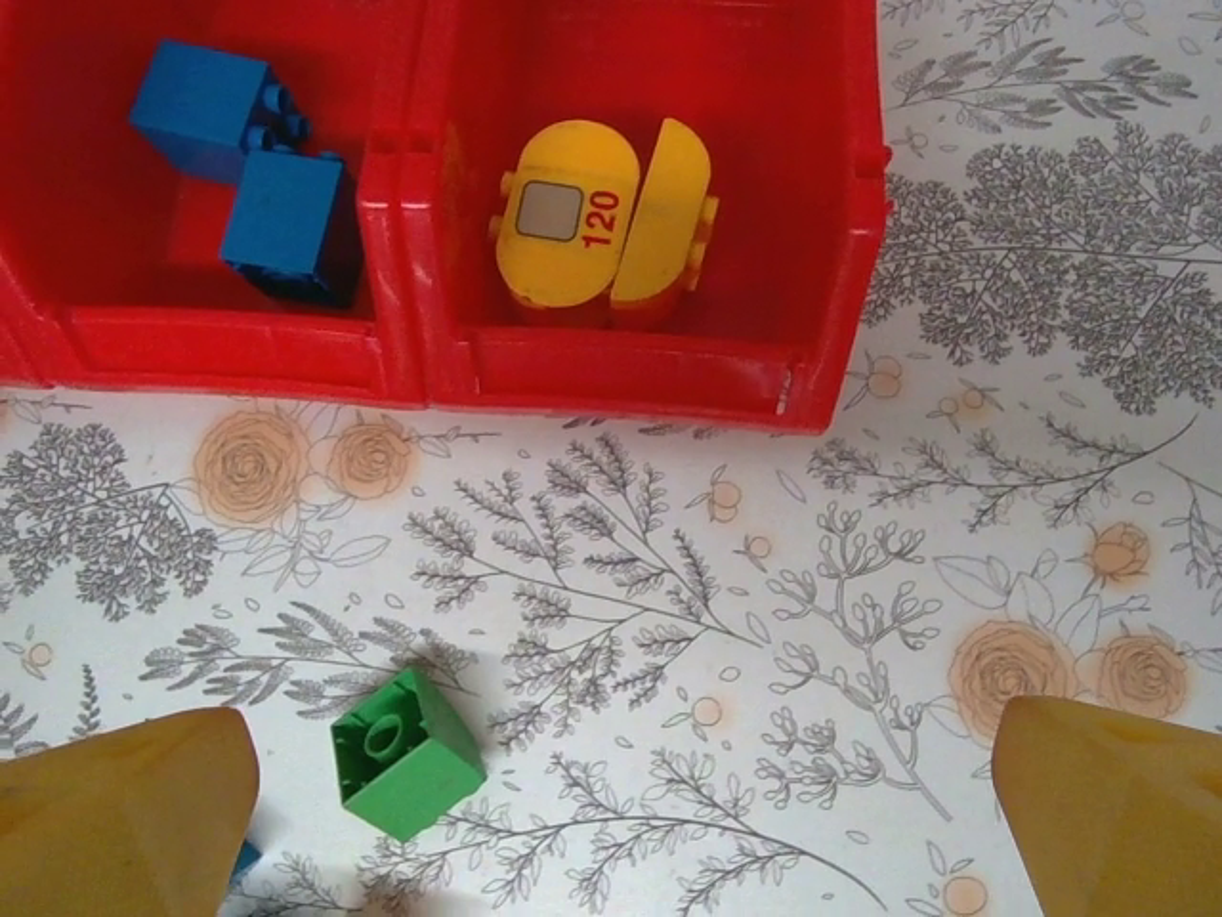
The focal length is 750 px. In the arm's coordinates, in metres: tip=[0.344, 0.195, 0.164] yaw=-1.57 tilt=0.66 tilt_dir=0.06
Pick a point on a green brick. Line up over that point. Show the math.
Green brick: pixel (409, 763)
Spot straight below the gripper: (643, 672)
Offset right in the image ~ -0.066 m
Offset up in the image ~ -0.022 m
Image right, in the arm's axes = (cos(yaw), sin(yaw)) = (cos(-1.57), sin(-1.57)) = (0.001, -1.000)
Image up, in the arm's axes = (-sin(yaw), cos(yaw)) = (1.000, 0.001)
Move = offset right * image right + offset up * image up = -0.066 * (0.001, -1.000) + (-0.022) * (1.000, 0.001) = (-0.022, 0.066) m
Target = tip + move = (0.344, 0.195) + (-0.022, 0.066) = (0.322, 0.261) m
Length of the move = sqrt((-0.022)**2 + 0.066**2) = 0.070 m
Already lined up (within 0.02 m)? 0.070 >= 0.02, so no
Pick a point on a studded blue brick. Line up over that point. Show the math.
Studded blue brick: pixel (294, 234)
Spot straight below the gripper: (643, 672)
Offset right in the image ~ -0.105 m
Offset up in the image ~ 0.136 m
Image right, in the arm's axes = (cos(yaw), sin(yaw)) = (cos(-1.57), sin(-1.57)) = (0.001, -1.000)
Image up, in the arm's axes = (-sin(yaw), cos(yaw)) = (1.000, 0.001)
Move = offset right * image right + offset up * image up = -0.105 * (0.001, -1.000) + 0.136 * (1.000, 0.001) = (0.136, 0.105) m
Target = tip + move = (0.344, 0.195) + (0.136, 0.105) = (0.480, 0.300) m
Length of the move = sqrt(0.136**2 + 0.105**2) = 0.172 m
Already lined up (within 0.02 m)? 0.172 >= 0.02, so no
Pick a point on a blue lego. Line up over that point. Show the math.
Blue lego: pixel (210, 106)
Spot straight below the gripper: (643, 672)
Offset right in the image ~ -0.136 m
Offset up in the image ~ 0.182 m
Image right, in the arm's axes = (cos(yaw), sin(yaw)) = (cos(-1.57), sin(-1.57)) = (0.001, -1.000)
Image up, in the arm's axes = (-sin(yaw), cos(yaw)) = (1.000, 0.001)
Move = offset right * image right + offset up * image up = -0.136 * (0.001, -1.000) + 0.182 * (1.000, 0.001) = (0.182, 0.136) m
Target = tip + move = (0.344, 0.195) + (0.182, 0.136) = (0.526, 0.331) m
Length of the move = sqrt(0.182**2 + 0.136**2) = 0.227 m
Already lined up (within 0.02 m)? 0.227 >= 0.02, so no
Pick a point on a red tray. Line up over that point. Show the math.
Red tray: pixel (430, 90)
Spot straight below the gripper: (643, 672)
Offset right in the image ~ -0.050 m
Offset up in the image ~ 0.148 m
Image right, in the arm's axes = (cos(yaw), sin(yaw)) = (cos(-1.57), sin(-1.57)) = (0.001, -1.000)
Image up, in the arm's axes = (-sin(yaw), cos(yaw)) = (1.000, 0.001)
Move = offset right * image right + offset up * image up = -0.050 * (0.001, -1.000) + 0.148 * (1.000, 0.001) = (0.148, 0.050) m
Target = tip + move = (0.344, 0.195) + (0.148, 0.050) = (0.492, 0.245) m
Length of the move = sqrt(0.148**2 + 0.050**2) = 0.156 m
Already lined up (within 0.02 m)? 0.156 >= 0.02, so no
